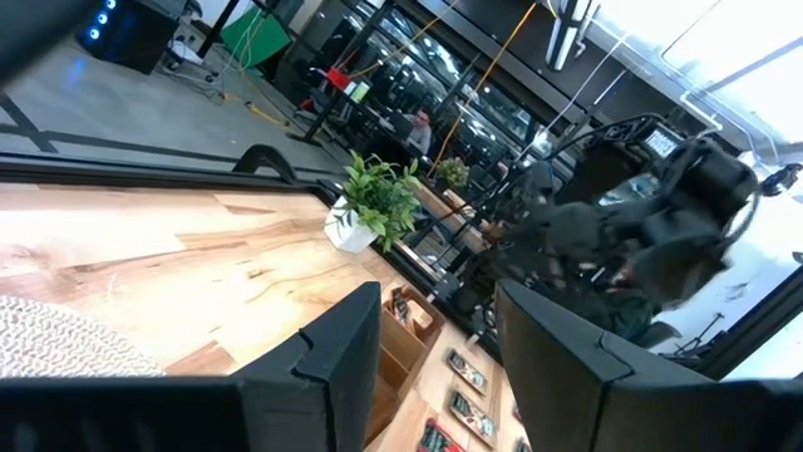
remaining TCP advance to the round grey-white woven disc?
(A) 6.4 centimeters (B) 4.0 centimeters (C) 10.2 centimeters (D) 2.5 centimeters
(C) 10.2 centimeters
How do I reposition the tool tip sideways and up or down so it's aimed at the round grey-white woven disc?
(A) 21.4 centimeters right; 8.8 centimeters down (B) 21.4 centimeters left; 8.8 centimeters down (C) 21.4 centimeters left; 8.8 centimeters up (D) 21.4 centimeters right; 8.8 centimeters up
(B) 21.4 centimeters left; 8.8 centimeters down
